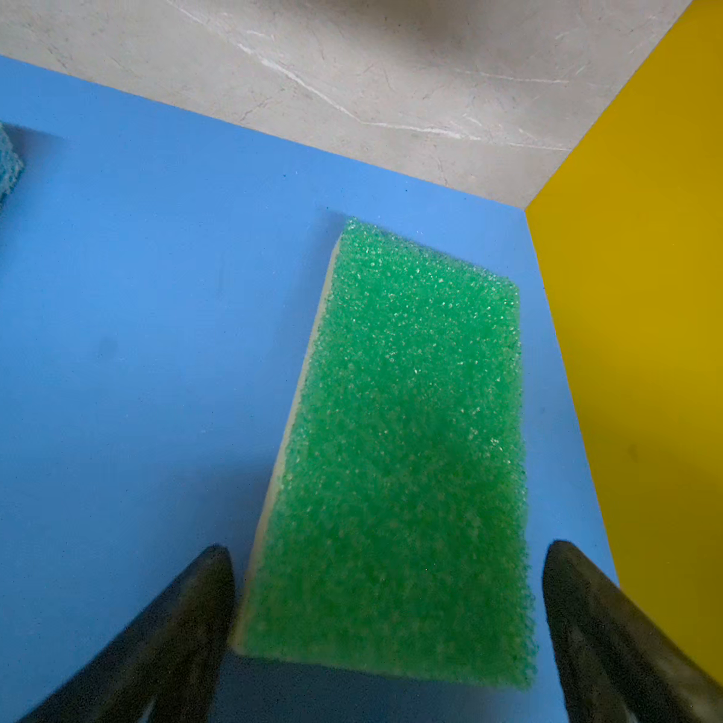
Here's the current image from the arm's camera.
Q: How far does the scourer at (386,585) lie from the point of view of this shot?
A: Approximately 9.9 centimetres.
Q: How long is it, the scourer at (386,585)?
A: It's about 12.8 centimetres long.
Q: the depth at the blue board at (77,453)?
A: The blue board at (77,453) sits about 9.9 centimetres away.
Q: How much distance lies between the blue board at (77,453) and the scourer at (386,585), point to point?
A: It comes to 8.2 centimetres.
